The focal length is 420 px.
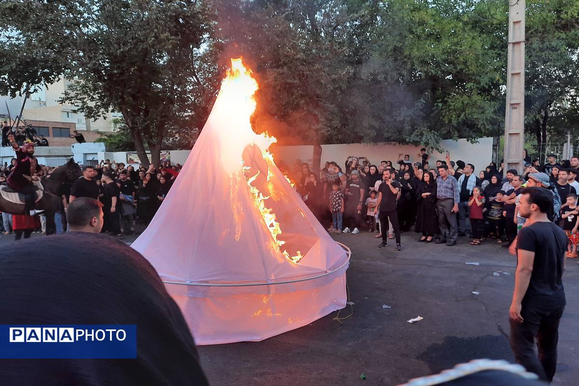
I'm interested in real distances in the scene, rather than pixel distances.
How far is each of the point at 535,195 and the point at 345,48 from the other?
1108cm

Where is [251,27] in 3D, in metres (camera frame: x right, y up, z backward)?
(-1.19, 5.12, -12.94)

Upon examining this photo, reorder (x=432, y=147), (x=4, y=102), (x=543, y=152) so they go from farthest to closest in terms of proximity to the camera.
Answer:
(x=4, y=102) → (x=543, y=152) → (x=432, y=147)

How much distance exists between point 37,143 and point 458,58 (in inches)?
554

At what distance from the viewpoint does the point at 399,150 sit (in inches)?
716

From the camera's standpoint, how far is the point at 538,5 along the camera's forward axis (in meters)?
14.3

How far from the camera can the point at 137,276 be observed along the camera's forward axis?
1010 mm

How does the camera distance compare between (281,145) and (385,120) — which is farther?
(281,145)

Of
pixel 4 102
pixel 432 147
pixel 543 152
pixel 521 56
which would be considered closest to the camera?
pixel 521 56

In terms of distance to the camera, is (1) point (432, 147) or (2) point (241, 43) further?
(1) point (432, 147)

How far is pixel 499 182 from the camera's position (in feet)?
32.5

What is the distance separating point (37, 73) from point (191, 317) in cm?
1540

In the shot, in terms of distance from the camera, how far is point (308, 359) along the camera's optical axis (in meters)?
4.55

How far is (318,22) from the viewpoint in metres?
14.1

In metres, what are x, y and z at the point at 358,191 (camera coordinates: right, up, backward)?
(1.94, 0.04, -11.78)

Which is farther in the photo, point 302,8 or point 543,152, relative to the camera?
point 543,152

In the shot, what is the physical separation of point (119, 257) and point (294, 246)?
16.2 ft

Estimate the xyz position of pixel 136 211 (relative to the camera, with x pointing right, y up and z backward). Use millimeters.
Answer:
(-4835, -596, -13250)

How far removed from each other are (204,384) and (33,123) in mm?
49371

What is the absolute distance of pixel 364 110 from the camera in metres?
15.8

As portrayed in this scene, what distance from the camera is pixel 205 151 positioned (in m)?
5.62

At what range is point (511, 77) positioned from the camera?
1065 cm

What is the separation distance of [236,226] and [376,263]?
4.27 metres
